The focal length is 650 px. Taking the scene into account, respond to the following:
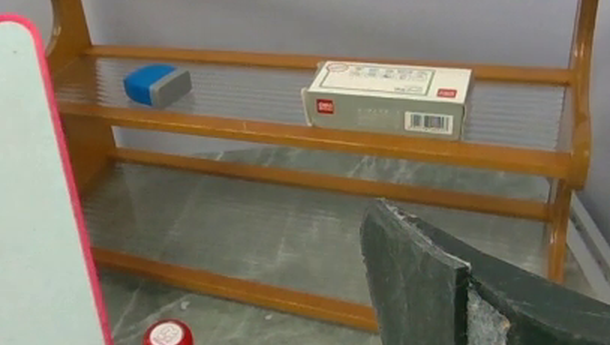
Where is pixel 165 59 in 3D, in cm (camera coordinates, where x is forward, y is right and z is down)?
(64.9, -14.3, -11.6)

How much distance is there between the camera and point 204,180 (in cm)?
73.1

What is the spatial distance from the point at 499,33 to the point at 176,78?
0.357 m

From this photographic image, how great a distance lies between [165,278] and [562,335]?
545mm

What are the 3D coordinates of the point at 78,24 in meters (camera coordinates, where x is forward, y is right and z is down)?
(0.663, -0.242, -0.158)

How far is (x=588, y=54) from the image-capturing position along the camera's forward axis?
0.504m

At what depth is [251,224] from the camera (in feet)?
2.178

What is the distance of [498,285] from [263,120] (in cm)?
43.7

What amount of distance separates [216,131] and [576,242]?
0.343 meters

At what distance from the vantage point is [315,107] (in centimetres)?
50.0

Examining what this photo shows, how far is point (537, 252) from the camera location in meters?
0.613

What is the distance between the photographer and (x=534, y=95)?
55.8 centimetres

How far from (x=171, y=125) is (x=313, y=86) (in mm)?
124

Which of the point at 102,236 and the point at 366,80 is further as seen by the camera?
the point at 102,236

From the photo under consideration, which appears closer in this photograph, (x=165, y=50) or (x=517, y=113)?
(x=517, y=113)

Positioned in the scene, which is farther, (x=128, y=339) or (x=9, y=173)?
(x=128, y=339)

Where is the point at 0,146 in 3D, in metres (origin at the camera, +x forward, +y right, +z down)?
(0.453, -0.225, -0.019)

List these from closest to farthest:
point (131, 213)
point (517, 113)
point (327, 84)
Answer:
point (327, 84), point (517, 113), point (131, 213)

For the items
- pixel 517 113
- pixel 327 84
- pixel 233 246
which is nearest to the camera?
pixel 327 84

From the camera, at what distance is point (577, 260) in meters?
0.609

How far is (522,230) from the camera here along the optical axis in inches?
25.02

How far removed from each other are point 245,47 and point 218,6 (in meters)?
0.055

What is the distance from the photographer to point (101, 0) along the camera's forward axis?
690 mm
